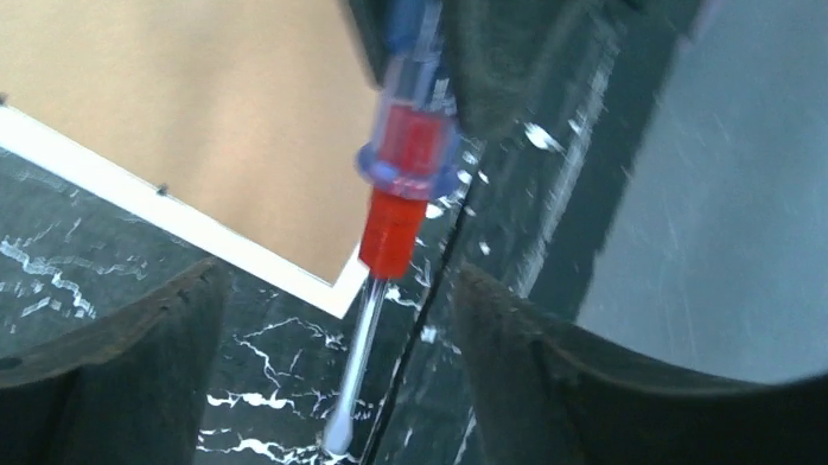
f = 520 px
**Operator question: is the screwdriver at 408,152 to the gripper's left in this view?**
No

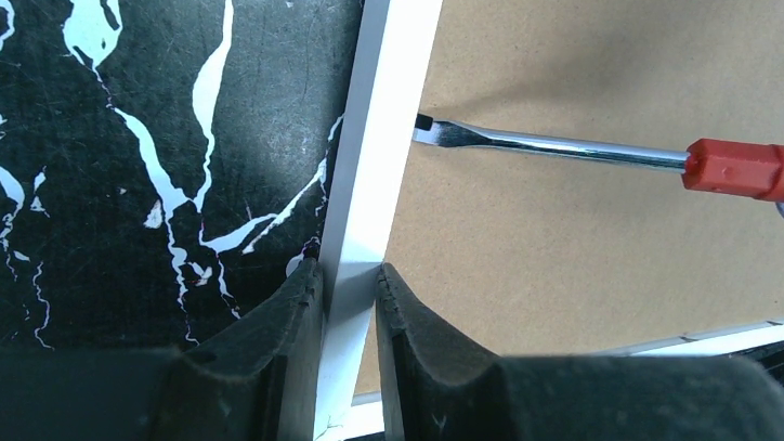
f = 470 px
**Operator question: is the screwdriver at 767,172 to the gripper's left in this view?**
No

